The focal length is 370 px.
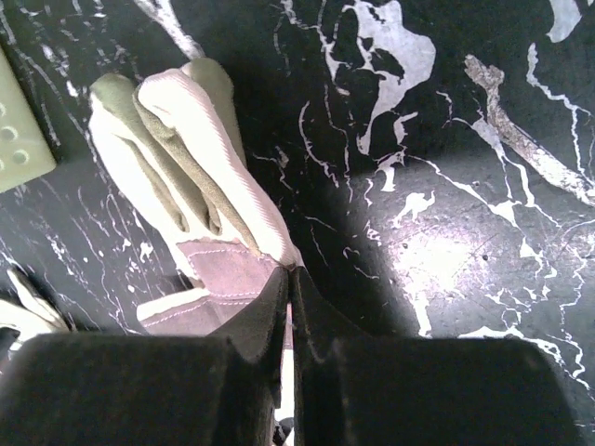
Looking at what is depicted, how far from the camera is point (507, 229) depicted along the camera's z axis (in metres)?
0.147

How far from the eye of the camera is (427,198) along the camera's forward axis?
0.509ft

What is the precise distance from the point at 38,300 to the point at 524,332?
41.8 cm

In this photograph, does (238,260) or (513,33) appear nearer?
(513,33)

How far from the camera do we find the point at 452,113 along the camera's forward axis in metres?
0.136

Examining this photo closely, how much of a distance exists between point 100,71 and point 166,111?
115 mm

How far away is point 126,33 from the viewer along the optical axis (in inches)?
7.04

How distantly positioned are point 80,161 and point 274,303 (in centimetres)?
21.0

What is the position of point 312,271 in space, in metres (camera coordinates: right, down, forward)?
(0.008, 0.025, 0.202)

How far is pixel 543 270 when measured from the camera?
0.149m

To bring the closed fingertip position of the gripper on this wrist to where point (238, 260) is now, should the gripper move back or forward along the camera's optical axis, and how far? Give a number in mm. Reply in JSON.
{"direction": "forward", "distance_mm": 27}

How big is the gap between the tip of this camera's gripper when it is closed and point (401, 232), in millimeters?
56

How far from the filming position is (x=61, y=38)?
0.650ft

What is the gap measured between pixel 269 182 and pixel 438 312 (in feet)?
0.350

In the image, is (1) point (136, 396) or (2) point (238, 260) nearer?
(1) point (136, 396)

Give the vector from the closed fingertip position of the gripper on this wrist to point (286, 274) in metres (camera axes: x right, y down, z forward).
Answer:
(-0.002, -0.002, -0.016)

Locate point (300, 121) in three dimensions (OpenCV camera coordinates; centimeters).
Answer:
(0.1, -4.7, 16.3)

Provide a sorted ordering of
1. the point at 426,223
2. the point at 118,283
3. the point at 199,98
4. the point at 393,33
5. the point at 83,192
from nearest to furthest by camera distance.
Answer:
the point at 199,98 < the point at 393,33 < the point at 426,223 < the point at 83,192 < the point at 118,283

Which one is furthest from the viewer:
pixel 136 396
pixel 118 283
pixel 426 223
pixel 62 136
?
pixel 118 283

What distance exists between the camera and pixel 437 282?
173 millimetres

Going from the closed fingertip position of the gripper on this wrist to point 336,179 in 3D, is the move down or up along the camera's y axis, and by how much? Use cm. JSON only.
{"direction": "up", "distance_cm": 4.1}

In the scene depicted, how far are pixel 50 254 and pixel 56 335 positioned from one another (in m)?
0.353

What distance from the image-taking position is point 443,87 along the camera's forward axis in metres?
0.133

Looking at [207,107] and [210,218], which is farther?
[210,218]

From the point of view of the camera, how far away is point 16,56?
0.720 feet

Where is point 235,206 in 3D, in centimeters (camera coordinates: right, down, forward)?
(-2.4, -0.8, 13.8)

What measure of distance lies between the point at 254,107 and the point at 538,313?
0.158 meters
